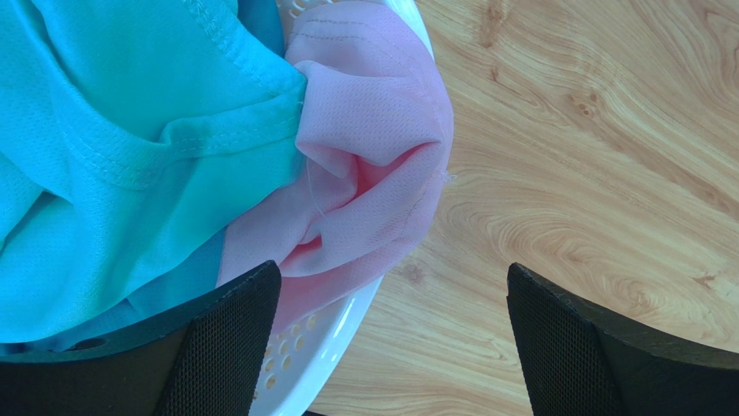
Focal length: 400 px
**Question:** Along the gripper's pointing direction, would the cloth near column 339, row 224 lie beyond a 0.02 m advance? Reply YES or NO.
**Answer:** NO.

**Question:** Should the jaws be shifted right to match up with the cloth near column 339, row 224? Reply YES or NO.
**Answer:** NO.

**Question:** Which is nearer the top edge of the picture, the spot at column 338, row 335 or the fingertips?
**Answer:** The fingertips.

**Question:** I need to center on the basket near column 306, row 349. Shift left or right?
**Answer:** Left.

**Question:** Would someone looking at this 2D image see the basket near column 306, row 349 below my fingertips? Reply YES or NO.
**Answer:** YES.

